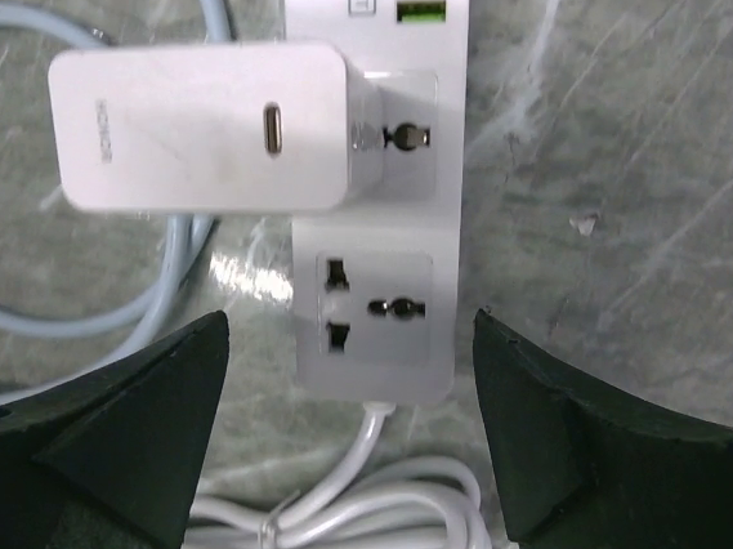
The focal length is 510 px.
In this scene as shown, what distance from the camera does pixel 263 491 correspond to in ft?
0.686

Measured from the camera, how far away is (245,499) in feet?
0.694

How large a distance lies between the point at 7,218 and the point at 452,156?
17.2 centimetres

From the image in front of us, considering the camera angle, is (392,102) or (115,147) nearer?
(115,147)

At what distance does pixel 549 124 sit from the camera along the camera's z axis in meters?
0.159

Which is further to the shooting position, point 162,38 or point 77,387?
point 162,38

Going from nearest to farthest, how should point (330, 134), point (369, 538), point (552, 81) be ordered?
1. point (330, 134)
2. point (552, 81)
3. point (369, 538)

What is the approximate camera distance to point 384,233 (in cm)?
14.4

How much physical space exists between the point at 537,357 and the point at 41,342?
19.6 cm

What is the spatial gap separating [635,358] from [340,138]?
0.143 meters

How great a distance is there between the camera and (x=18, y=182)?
7.40 inches

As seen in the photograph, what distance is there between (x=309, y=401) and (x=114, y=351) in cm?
7.5

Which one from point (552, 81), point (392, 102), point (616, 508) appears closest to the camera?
point (616, 508)

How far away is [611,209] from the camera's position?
163 millimetres

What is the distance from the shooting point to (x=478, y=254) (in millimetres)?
173

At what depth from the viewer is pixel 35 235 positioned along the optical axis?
0.632 feet

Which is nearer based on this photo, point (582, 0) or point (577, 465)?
point (577, 465)

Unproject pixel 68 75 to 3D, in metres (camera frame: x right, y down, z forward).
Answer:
(-0.053, -0.035, 0.088)

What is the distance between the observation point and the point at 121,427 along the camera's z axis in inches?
3.49

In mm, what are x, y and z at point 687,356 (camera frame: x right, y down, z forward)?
(110, 28, 172)

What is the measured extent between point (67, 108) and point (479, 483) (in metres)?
0.182

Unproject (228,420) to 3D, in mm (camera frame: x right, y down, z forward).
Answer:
(-55, 58, 203)

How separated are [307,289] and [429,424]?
0.078 m
